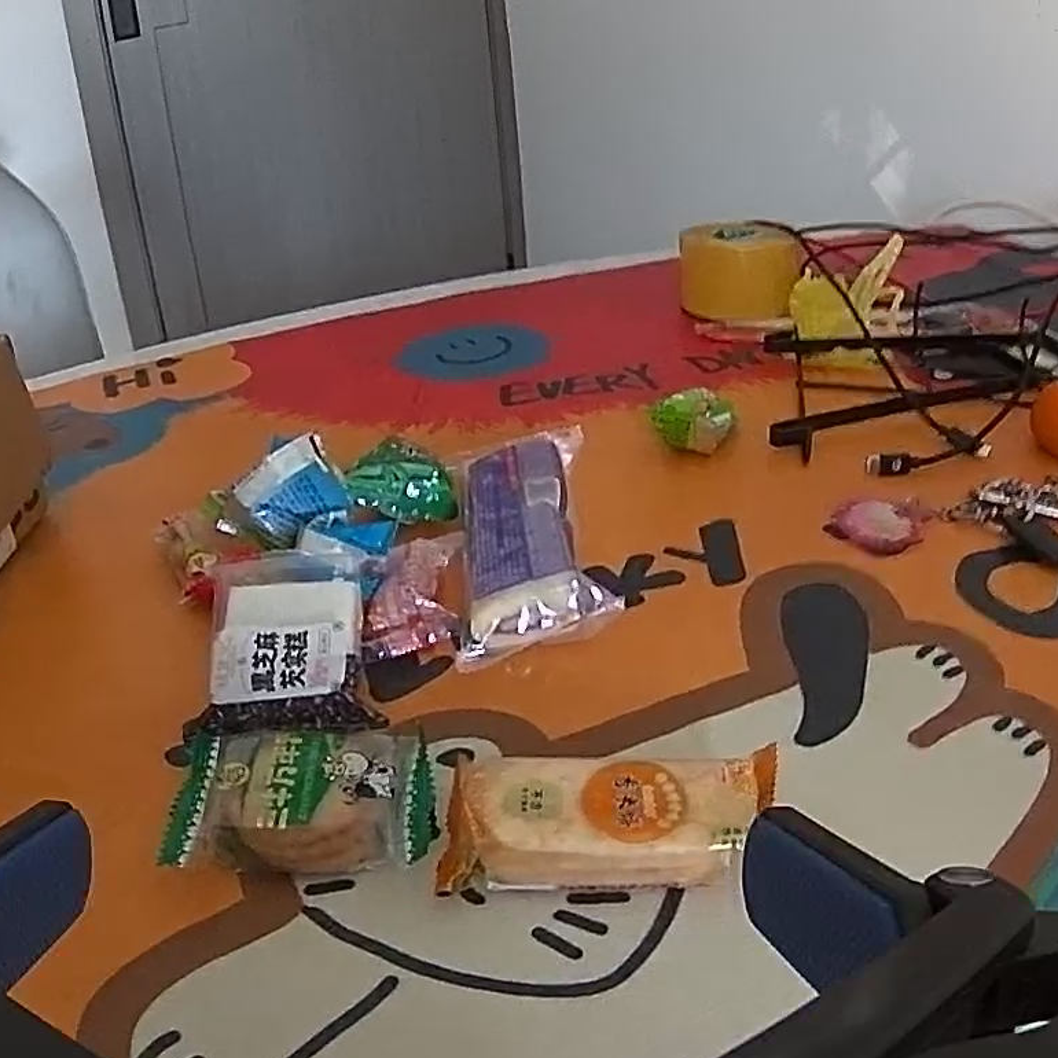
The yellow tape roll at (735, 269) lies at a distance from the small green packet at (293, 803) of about 46.3 centimetres.
